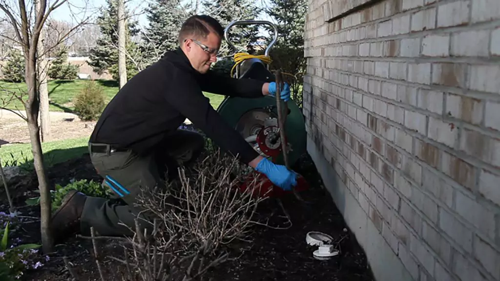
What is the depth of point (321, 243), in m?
3.36
